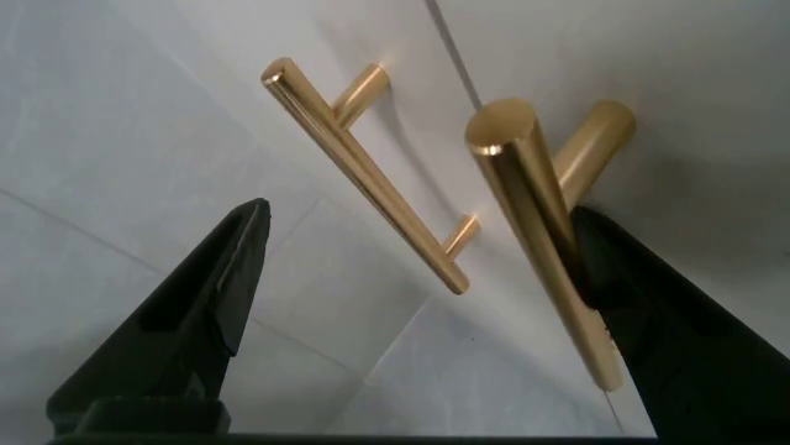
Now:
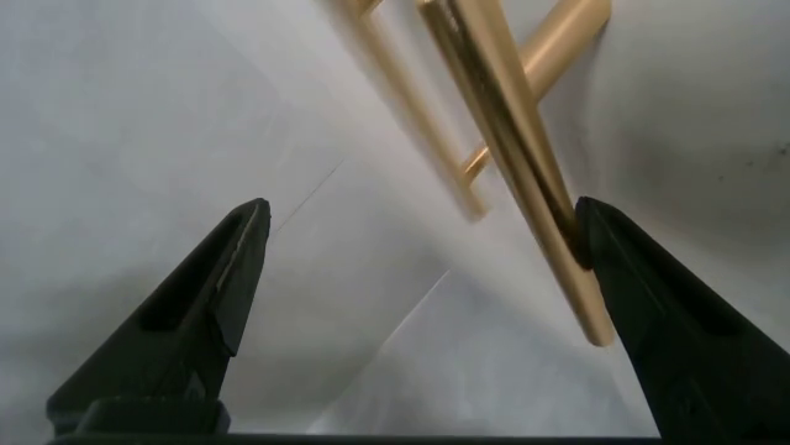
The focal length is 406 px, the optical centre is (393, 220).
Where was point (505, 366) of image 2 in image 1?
[489, 390]
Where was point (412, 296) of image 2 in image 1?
[394, 325]
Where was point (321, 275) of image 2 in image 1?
[301, 313]
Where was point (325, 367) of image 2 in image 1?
[311, 405]
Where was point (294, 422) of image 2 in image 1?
out of view
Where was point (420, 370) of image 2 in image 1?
[406, 400]
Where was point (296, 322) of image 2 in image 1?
[279, 362]
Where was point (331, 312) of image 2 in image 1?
[313, 349]
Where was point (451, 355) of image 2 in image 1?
[436, 382]
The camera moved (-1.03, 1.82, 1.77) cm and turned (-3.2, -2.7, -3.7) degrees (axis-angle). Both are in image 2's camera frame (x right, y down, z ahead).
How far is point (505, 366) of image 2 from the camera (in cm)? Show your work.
In image 1: (489, 390)
Lens distortion: small
Without the rotation = (489, 390) rotated by (3.2, 2.7, 3.7) degrees = (497, 372)
Shift in x = 497 - 505 = -8 px, too small to triangulate
Depth: about 72.8 cm
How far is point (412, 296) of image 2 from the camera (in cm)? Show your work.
In image 1: (394, 325)
Lens distortion: small
Without the rotation = (394, 325) rotated by (3.2, 2.7, 3.7) degrees = (407, 302)
Shift in y = 302 - 296 = 6 px, too small to triangulate
Depth: about 85.3 cm
